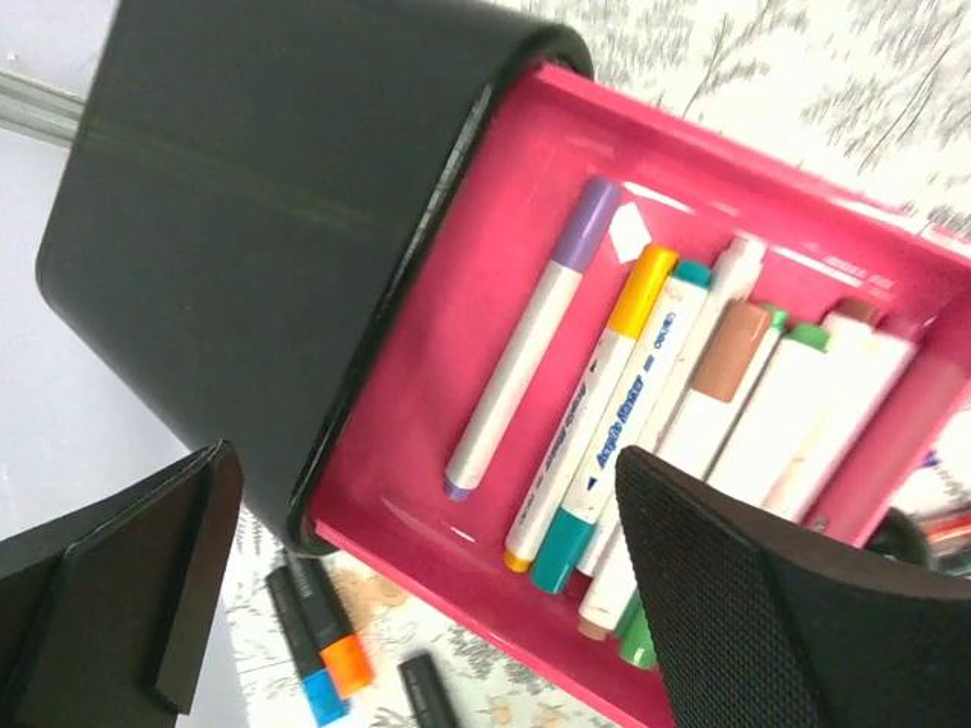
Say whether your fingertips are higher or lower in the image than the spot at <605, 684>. The fingertips are higher in the image.
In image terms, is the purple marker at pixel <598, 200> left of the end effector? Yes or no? No.
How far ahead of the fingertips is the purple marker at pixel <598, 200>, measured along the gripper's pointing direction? Along the gripper's pointing direction, the purple marker at pixel <598, 200> lies ahead of the fingertips by 0.095 meters.
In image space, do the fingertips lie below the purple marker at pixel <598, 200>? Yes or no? Yes.
